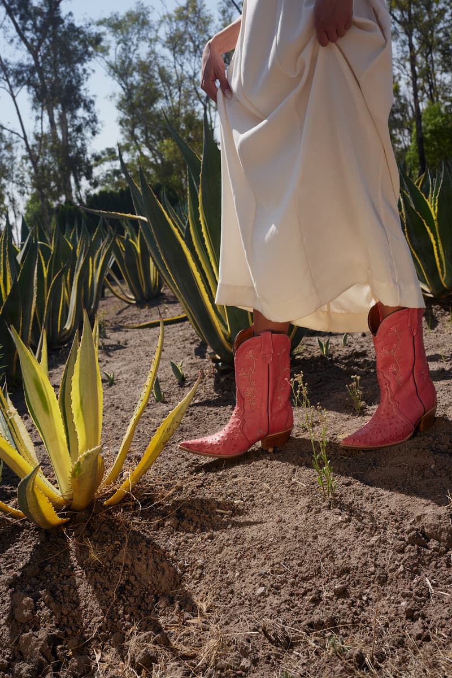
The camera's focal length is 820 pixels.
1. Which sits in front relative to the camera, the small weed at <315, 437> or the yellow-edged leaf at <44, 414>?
the yellow-edged leaf
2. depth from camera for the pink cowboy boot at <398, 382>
1.59 metres
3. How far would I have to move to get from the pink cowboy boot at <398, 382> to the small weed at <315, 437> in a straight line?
0.22 metres
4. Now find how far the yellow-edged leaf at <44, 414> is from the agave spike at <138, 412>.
0.17 metres
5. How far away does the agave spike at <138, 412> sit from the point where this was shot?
1.51 metres
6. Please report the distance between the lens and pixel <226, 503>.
1.50 metres
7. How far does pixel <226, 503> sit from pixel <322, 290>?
0.43 metres
